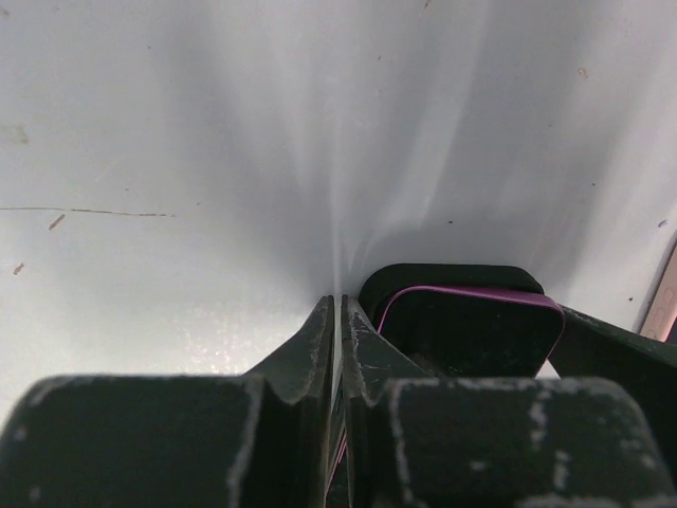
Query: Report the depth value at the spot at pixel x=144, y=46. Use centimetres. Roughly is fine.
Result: 10 cm.
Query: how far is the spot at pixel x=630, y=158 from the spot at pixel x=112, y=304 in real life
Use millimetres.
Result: 191 mm.
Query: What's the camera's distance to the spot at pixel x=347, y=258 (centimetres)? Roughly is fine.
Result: 14 cm.
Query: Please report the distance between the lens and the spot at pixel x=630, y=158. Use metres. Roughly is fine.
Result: 0.15 m.
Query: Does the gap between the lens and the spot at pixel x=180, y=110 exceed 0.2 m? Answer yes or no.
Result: No.
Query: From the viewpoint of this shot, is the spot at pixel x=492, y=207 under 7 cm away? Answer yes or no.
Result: No.
